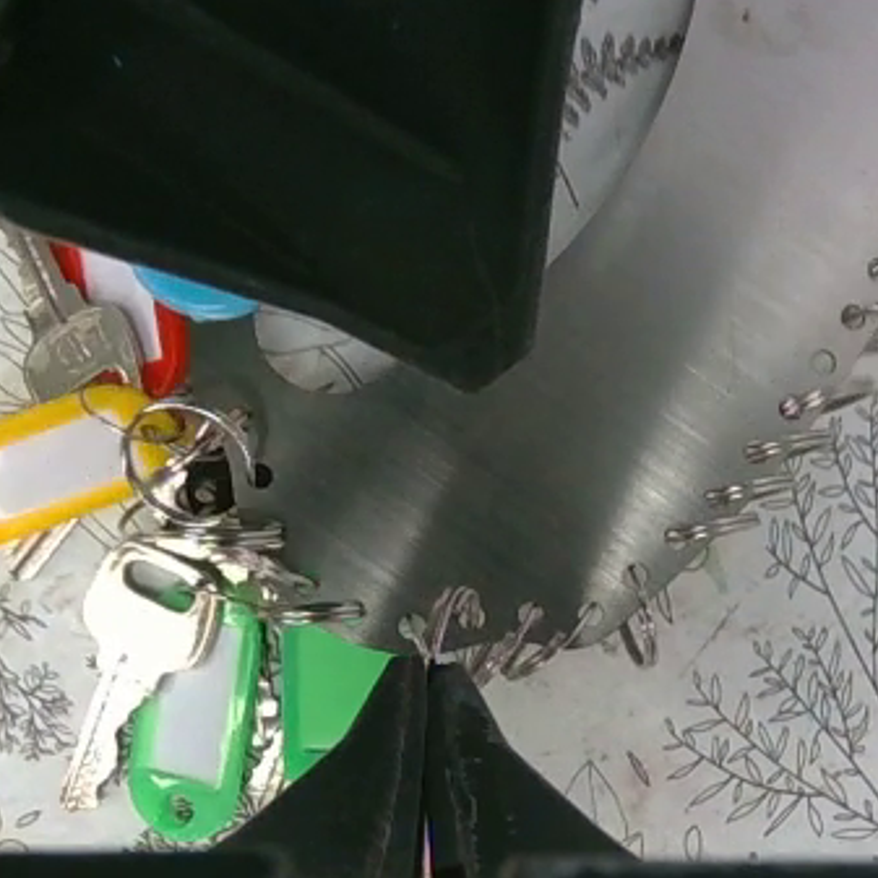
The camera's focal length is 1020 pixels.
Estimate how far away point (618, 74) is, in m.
0.179
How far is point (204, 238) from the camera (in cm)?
10.3
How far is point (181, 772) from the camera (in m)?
0.184
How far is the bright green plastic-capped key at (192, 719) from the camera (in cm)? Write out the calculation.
Real span ≈ 2.0 cm
Endpoints: (140, 710), (250, 730)
Span in pixels = √((250 − 140)² + (730 − 710)²) = 112 px
Distance = focal length × real span ÷ span in pixels = 1020 × 2.0 ÷ 112 = 18.2 cm
